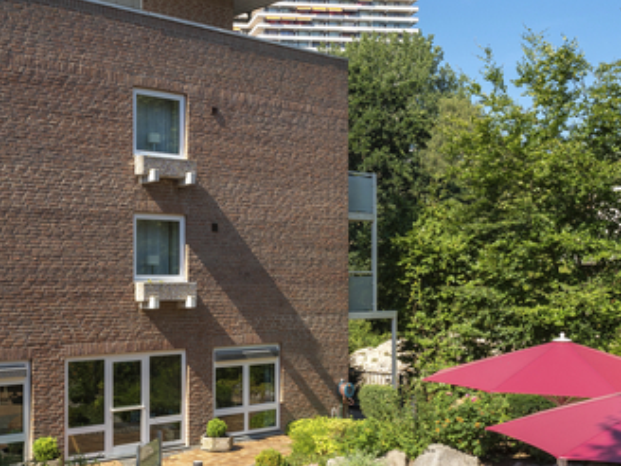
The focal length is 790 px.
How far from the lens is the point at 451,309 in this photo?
24.3 meters

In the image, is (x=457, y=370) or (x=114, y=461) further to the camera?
(x=114, y=461)

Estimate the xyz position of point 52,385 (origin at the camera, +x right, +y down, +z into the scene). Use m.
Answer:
(-4.97, 2.96, 14.60)

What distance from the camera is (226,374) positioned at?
1831 centimetres

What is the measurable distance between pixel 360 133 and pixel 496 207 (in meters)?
11.7

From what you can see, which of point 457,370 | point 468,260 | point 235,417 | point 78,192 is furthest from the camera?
point 468,260

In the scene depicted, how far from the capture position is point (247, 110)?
18787 mm

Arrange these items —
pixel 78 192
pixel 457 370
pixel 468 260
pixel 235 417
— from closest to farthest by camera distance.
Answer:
pixel 457 370, pixel 78 192, pixel 235 417, pixel 468 260

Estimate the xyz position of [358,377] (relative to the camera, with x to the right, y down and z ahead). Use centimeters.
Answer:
(149, 478, 2678)

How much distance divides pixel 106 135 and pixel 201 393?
20.1 ft

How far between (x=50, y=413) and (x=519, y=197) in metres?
15.7

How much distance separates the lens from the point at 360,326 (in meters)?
33.4

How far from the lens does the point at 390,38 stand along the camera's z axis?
4250 cm

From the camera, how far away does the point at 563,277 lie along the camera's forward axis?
23815mm

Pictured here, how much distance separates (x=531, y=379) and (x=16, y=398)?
8857 millimetres

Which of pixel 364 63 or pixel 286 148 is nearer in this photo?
pixel 286 148

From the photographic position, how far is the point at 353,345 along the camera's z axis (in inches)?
1316

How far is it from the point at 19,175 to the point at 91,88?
2528 millimetres

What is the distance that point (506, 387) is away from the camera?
1178 centimetres

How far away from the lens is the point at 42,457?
38.9ft

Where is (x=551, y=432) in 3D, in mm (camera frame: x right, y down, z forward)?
(2414, 2048, 8715)

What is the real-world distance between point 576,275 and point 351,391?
743 centimetres

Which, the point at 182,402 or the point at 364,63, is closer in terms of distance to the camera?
the point at 182,402
